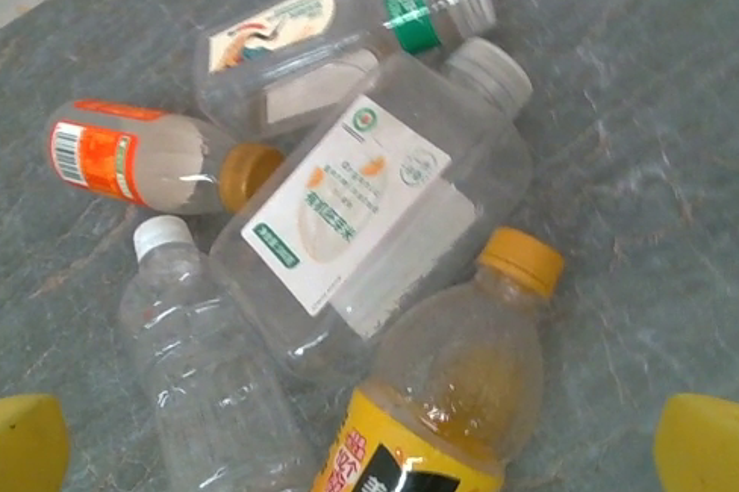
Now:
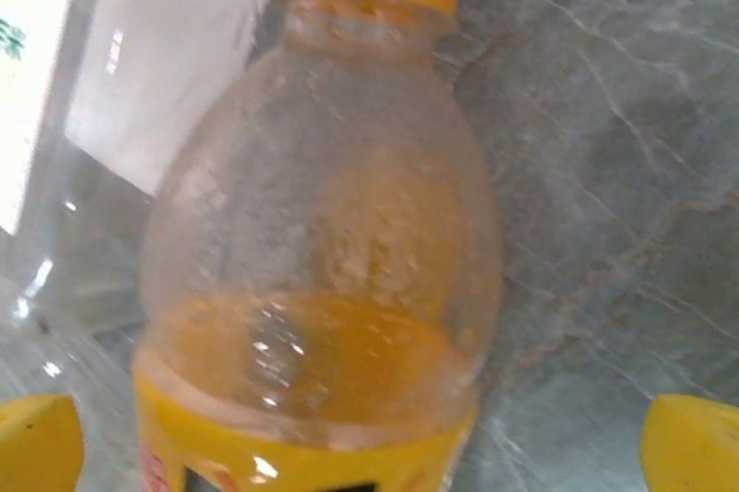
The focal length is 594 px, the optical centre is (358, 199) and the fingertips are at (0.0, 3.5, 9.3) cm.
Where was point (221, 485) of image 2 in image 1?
[395, 456]
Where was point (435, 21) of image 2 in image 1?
[539, 298]
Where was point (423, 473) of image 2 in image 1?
[478, 489]
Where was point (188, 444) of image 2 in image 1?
[386, 433]
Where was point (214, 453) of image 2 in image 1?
[398, 440]
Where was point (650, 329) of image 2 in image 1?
[600, 486]
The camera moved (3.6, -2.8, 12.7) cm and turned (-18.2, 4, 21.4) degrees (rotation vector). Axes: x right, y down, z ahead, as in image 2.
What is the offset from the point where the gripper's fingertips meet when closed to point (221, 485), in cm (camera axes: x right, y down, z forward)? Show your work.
In image 1: (395, 456)
Lens distortion: small
With the camera's turn undone = (395, 456) rotated by (18.2, -4, -21.4) degrees = (403, 235)
Parallax in y = 235 - 485 = -250 px
Pixels from centre = 235 - 199 = 36 px
Depth = (focal length * move down - pixels from centre * move ahead) / parallax = (594 * (-2.8) - 36 * 12.7) / (-250) = (-1663.2 - 457.2) / (-250) = -2120.4 / (-250) = 8.5 cm
Right of the camera = (x - centre x) * depth / focal length = (221 - 358) * 8.5 / 594 = -2.0 cm
Down from the camera = (y - centre y) * depth / focal length = (485 - 199) * 8.5 / 594 = 4.1 cm
From the fingertips = (right, down, depth) - fingertips = (-2.0, 4.1, 8.5) - (0.0, 3.5, 9.3) = (-2.0, 0.6, -0.8) cm
Between the fingers? maybe
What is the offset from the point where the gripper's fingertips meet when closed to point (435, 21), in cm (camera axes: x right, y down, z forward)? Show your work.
In image 1: (539, 298)
Lens distortion: small
With the camera's turn undone = (539, 298) rotated by (18.2, -4, -21.4) degrees = (486, 47)
Parallax in x = 486 - 435 = 51 px
Pixels from centre = 486 - 358 = 128 px
Depth = (focal length * move right - pixels from centre * move ahead) / parallax = (594 * 3.6 - 128 * 12.7) / 51 = (2138.4 - 1625.6) / 51 = 512.8 / 51 = 10.1 cm
Right of the camera = (x - centre x) * depth / focal length = (435 - 358) * 10.1 / 594 = 1.3 cm
Down from the camera = (y - centre y) * depth / focal length = (21 - 199) * 10.1 / 594 = -3.0 cm
From the fingertips = (right, down, depth) - fingertips = (1.3, -3.0, 10.1) - (0.0, 3.5, 9.3) = (1.3, -6.5, 0.8) cm
Between the fingers? no
